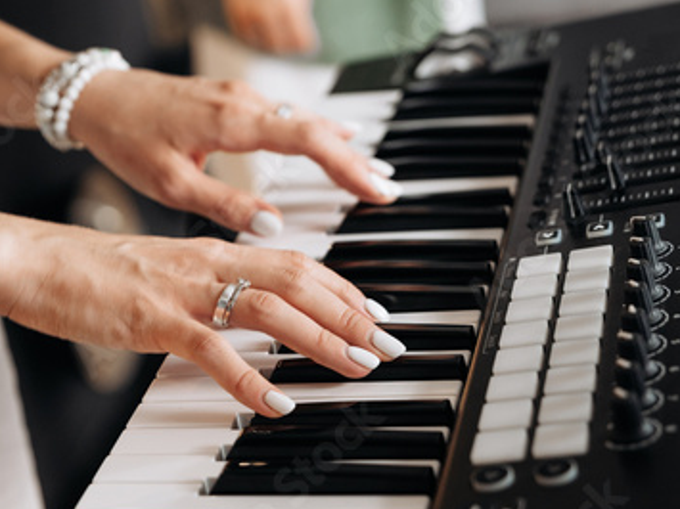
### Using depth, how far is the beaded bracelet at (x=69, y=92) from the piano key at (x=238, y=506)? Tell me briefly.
Roughly 0.311 metres in a straight line.

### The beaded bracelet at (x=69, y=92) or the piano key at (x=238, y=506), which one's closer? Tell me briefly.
Should be the piano key.

